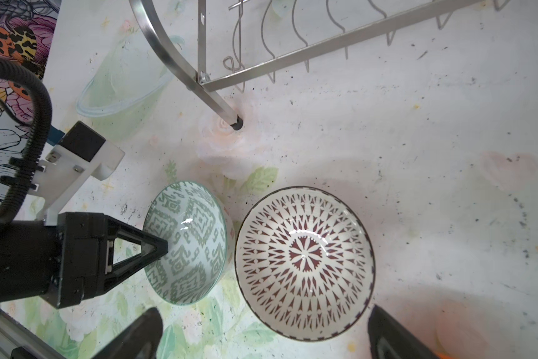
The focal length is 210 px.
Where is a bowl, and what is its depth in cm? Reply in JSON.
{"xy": [304, 258], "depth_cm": 21.6}
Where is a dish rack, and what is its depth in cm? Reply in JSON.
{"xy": [193, 77], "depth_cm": 19.4}
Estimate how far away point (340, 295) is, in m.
0.18
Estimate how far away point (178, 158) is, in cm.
30.8
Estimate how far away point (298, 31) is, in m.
0.26
